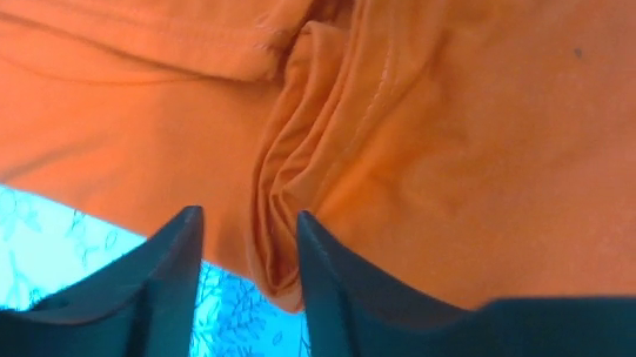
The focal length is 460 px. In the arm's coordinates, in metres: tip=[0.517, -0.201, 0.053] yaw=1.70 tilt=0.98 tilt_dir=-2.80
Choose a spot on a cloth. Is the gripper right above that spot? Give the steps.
Cloth: at (394, 58)
Spot straight below the gripper: (257, 216)
Offset right in the picture ≈ 0.047 m
Offset up in the picture ≈ 0.051 m
Picture right, in the arm's axes = (cos(yaw), sin(yaw)) = (cos(1.70), sin(1.70)) = (-0.129, 0.992)
Picture up, in the arm's axes = (-sin(yaw), cos(yaw)) = (-0.992, -0.129)
Move = offset right × picture right + offset up × picture up = 0.047 × (-0.129, 0.992) + 0.051 × (-0.992, -0.129) = (-0.057, 0.040) m
New position = tip + move = (0.517, -0.201) + (-0.057, 0.040) = (0.460, -0.161) m
Distance to move = √((-0.057)² + 0.040²) = 0.070 m
Lined up (within 0.02 m)? 0.070 ≥ 0.02, so no
